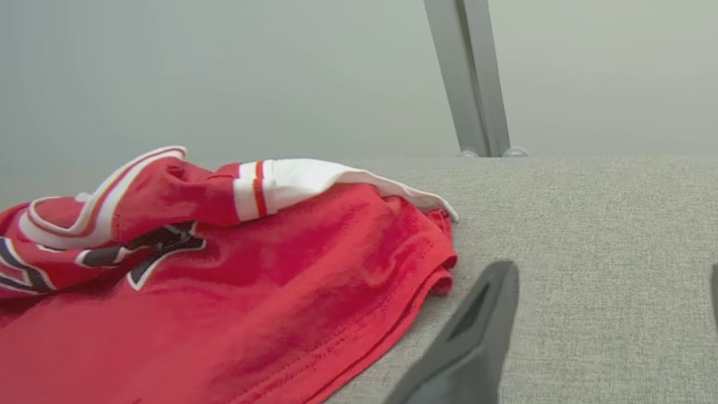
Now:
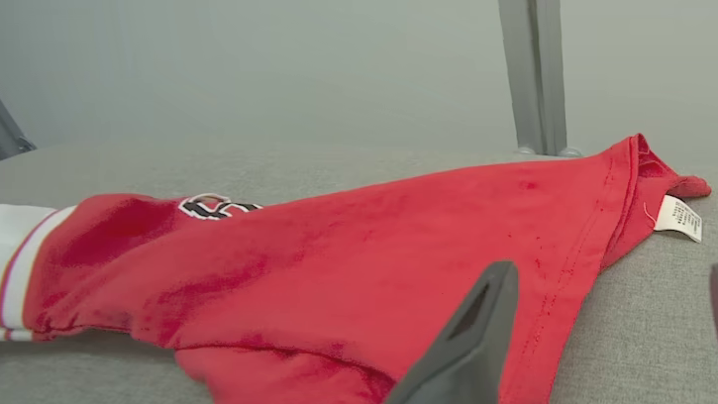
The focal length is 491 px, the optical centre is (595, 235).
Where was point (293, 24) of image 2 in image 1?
[214, 39]
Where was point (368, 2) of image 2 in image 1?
[290, 12]
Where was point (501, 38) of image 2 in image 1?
[432, 40]
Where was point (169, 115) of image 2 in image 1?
[92, 143]
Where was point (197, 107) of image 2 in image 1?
[121, 133]
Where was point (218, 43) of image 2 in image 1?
[136, 64]
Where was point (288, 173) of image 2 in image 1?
hidden
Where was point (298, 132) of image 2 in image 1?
[230, 151]
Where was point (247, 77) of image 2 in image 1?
[170, 98]
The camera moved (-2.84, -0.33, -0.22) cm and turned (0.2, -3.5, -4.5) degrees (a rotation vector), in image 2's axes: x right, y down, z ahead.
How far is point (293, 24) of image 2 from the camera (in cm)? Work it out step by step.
Same point in image 1: (214, 39)
Lens distortion: too large to triangulate
Estimated depth ≈ 68.7 cm
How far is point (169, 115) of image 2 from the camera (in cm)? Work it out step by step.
Same point in image 1: (92, 143)
Lens distortion: too large to triangulate
Estimated depth ≈ 81.0 cm
